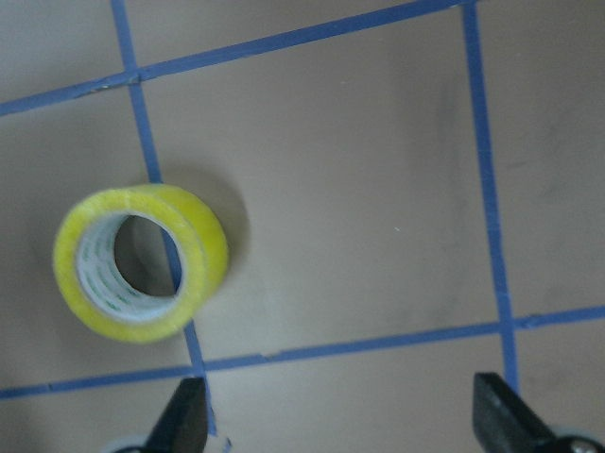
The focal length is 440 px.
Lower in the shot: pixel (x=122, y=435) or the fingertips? pixel (x=122, y=435)
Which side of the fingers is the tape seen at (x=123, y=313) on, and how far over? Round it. 14 centimetres to the left
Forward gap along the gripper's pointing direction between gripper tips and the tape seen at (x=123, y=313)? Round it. 15 centimetres
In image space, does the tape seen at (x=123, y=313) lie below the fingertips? no
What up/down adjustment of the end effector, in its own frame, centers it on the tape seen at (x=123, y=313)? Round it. 2 centimetres down
